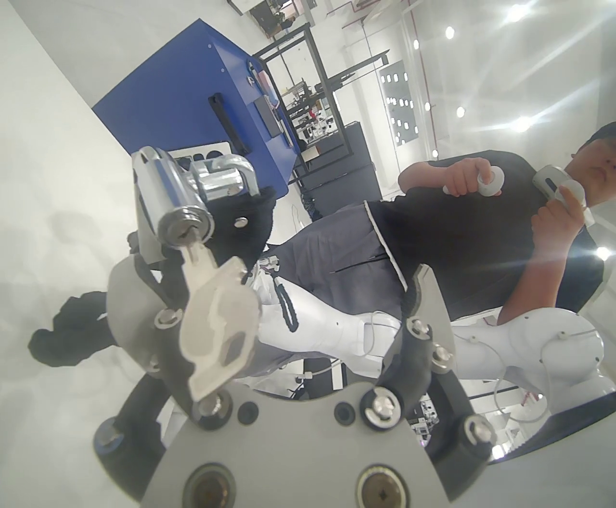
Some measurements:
(1) For the point at (171,118) and the point at (327,265), which is farther from the camera?
Solution: The point at (327,265) is further.
(2) How far does the camera sit from the point at (84,375)? (Unit: millimeters)
Solution: It's about 229 mm away.
(3) Estimate the camera's range to the point at (315,268). (Unit: millimeters)
Solution: The camera is 695 mm from the point at (315,268).
(4) Seen from the camera, which is farther off, the point at (450,16) or the point at (536,355)?
Solution: The point at (450,16) is further away.
(5) Depth reading at the point at (73,190)? (Unit: millimeters)
Solution: Depth: 280 mm.
